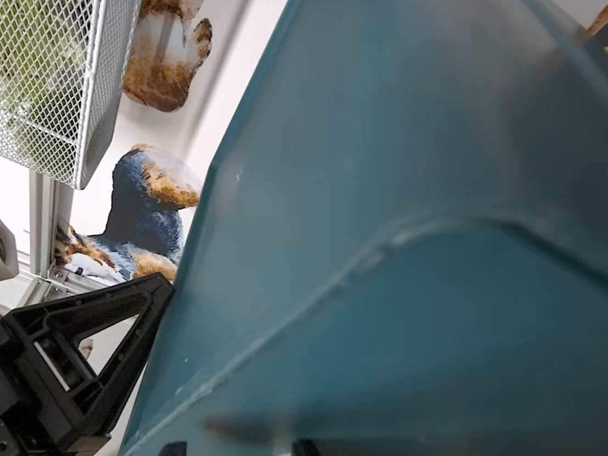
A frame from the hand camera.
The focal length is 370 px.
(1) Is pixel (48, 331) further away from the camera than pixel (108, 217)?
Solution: no
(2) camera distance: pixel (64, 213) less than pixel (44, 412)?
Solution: no
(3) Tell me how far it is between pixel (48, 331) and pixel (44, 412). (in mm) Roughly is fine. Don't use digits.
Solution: thirty-five millimetres
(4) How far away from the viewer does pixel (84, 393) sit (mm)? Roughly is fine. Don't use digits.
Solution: one hundred fifty-seven millimetres
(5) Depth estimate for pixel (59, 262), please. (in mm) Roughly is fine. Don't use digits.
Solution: six hundred twenty-seven millimetres
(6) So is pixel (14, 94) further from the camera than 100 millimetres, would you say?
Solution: yes
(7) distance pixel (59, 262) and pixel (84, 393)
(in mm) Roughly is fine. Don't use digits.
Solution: five hundred ninety-two millimetres
